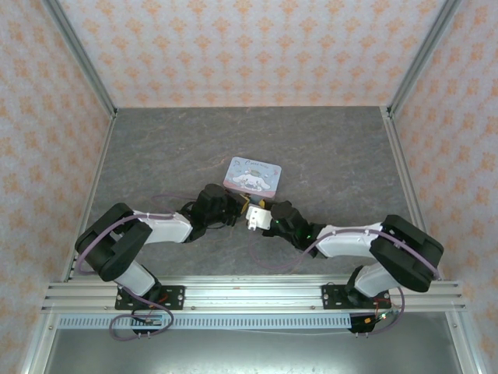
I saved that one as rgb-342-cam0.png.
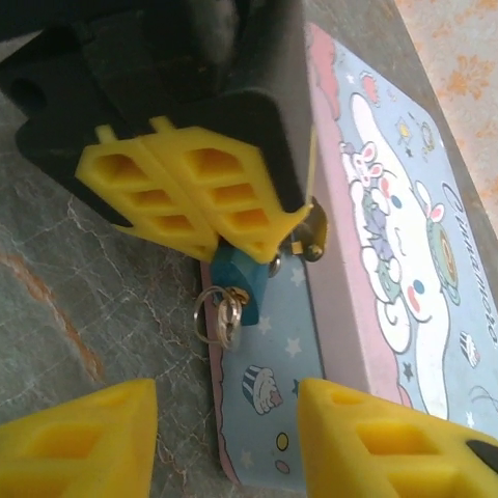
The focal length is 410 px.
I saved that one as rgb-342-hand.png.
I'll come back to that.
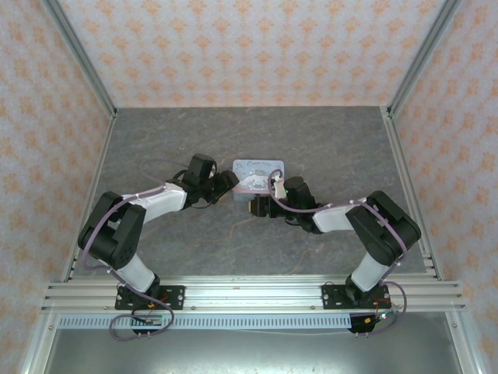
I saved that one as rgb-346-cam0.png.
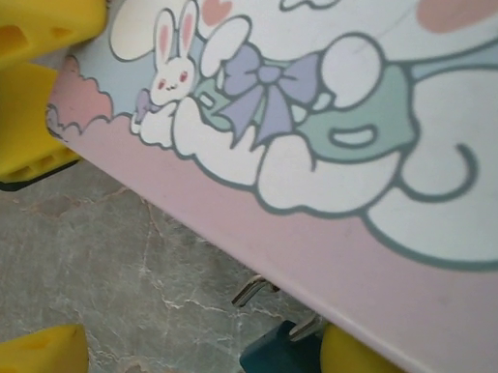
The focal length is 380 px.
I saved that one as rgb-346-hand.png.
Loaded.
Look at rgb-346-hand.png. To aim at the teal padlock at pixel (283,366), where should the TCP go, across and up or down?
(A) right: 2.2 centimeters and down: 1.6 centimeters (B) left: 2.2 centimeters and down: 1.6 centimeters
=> A
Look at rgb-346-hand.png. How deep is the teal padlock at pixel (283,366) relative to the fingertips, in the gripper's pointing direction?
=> 0.6 centimeters.
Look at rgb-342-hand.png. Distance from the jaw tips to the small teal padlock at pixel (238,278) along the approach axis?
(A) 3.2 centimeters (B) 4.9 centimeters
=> A
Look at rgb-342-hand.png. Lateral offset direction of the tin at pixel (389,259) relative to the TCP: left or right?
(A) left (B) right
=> B
